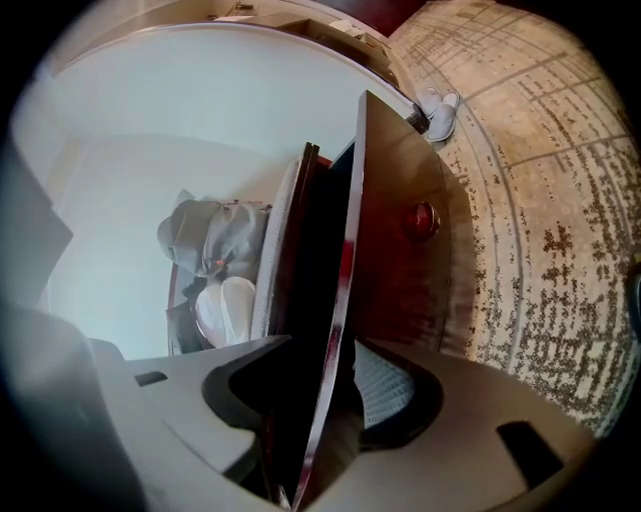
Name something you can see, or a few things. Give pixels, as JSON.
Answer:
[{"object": "round knob", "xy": [424, 218]}]

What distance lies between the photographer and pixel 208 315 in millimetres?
277

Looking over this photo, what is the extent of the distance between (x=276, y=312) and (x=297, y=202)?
17.2 cm

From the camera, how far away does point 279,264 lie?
215 millimetres

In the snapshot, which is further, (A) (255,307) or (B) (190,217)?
(B) (190,217)

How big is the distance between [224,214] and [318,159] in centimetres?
35.5

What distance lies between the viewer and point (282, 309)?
0.210 metres

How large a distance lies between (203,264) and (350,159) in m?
0.498

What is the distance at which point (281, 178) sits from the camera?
84.6 centimetres

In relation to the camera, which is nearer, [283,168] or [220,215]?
[220,215]

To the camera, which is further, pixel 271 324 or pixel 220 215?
pixel 220 215

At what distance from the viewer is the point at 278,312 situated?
20.8 cm

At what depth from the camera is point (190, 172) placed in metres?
0.617

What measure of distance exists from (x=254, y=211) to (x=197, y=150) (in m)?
0.738

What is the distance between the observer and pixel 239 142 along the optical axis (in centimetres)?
70.3

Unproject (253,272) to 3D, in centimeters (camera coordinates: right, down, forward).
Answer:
(-21.9, 4.3, 46.5)

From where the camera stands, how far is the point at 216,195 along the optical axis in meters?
0.685

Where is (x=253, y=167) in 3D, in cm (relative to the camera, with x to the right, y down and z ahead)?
(-40.3, -54.8, 77.6)
